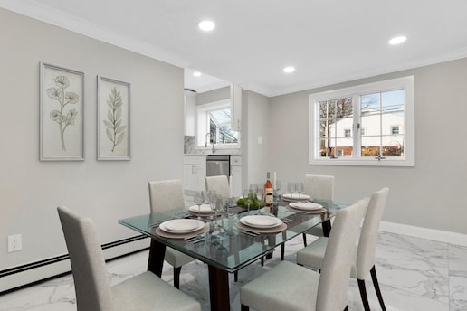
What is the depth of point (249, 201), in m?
1.958
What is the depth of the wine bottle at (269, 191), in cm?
207.6
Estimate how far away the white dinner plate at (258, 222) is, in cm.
159.2
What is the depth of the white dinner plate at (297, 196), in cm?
234.4
